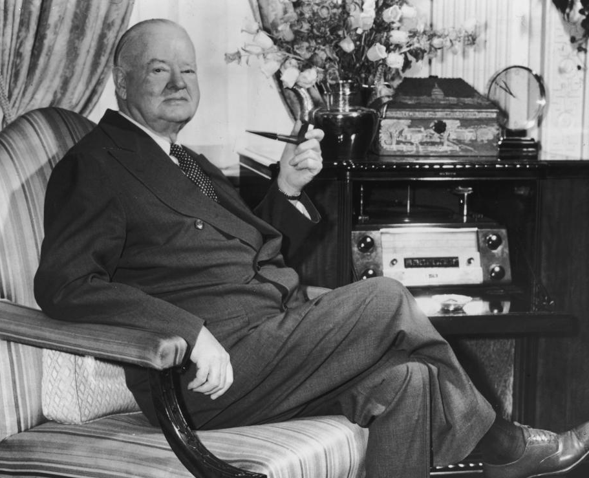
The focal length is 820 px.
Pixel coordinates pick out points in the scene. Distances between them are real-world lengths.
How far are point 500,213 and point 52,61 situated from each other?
67.2 inches

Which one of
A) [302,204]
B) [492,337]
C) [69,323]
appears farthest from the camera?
[492,337]

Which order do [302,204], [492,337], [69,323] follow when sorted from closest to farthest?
[69,323]
[302,204]
[492,337]

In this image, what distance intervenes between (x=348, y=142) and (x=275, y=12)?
0.75 m

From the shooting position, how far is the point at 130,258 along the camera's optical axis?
202 cm

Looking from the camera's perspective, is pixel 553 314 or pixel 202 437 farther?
pixel 553 314

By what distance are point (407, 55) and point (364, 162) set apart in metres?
0.55

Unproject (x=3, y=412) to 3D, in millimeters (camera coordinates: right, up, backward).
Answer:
(-692, -413, -1946)

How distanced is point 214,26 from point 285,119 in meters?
0.44

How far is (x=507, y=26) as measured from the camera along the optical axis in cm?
325

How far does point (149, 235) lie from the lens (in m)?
2.03

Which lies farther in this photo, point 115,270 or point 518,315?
point 518,315

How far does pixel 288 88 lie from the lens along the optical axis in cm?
289

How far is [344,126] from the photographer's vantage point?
2592 mm

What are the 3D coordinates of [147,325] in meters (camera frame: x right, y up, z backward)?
(-0.32, -0.19, -1.79)

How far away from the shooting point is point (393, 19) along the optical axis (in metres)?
2.63

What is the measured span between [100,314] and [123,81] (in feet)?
2.44

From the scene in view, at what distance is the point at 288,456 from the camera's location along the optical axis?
5.68 feet

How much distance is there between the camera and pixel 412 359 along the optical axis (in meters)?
1.92

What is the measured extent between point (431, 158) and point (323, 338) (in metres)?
1.03

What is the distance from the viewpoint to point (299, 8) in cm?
269

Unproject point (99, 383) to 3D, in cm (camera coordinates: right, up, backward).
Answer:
(-49, -36, -204)

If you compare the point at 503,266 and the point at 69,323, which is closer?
the point at 69,323
